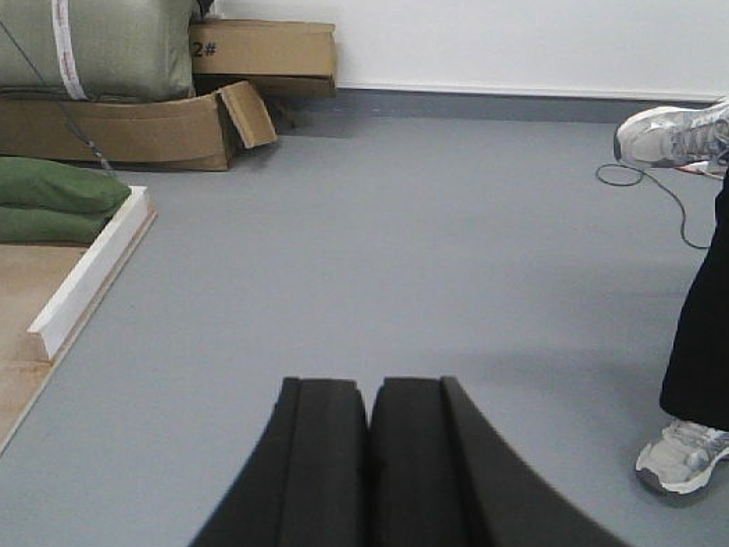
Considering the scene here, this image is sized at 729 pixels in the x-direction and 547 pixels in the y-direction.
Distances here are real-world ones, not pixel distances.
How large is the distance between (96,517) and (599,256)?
1369 mm

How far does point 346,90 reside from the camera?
8.710 ft

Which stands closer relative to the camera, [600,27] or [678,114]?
[678,114]

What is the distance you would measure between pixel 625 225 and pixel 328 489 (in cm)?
207.1

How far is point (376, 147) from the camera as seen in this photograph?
2453 mm

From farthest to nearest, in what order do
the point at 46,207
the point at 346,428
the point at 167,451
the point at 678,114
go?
1. the point at 46,207
2. the point at 167,451
3. the point at 678,114
4. the point at 346,428

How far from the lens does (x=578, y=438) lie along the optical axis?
133.3 cm

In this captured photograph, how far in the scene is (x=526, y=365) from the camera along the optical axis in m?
1.499

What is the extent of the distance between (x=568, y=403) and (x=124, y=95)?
5.112 ft

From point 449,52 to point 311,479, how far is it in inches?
102.82

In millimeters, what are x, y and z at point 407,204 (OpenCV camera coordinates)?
(132, -211, 2104)

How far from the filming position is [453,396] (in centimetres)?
12.9

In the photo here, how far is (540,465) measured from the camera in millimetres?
1275

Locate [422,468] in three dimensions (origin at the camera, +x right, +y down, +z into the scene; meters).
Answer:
(0.009, 0.031, 0.109)

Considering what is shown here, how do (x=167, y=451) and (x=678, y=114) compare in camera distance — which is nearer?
(x=678, y=114)

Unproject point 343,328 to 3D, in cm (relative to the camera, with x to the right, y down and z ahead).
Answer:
(-4.8, 12.7, 159.6)

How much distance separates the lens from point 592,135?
8.417 ft

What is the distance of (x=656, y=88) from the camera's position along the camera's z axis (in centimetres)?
256.5

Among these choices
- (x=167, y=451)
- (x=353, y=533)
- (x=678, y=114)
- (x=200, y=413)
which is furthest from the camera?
(x=200, y=413)

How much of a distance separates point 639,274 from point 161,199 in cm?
139.0

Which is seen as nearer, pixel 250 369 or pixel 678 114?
pixel 678 114

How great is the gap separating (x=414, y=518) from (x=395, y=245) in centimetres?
181.0

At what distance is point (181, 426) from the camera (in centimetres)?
133.8
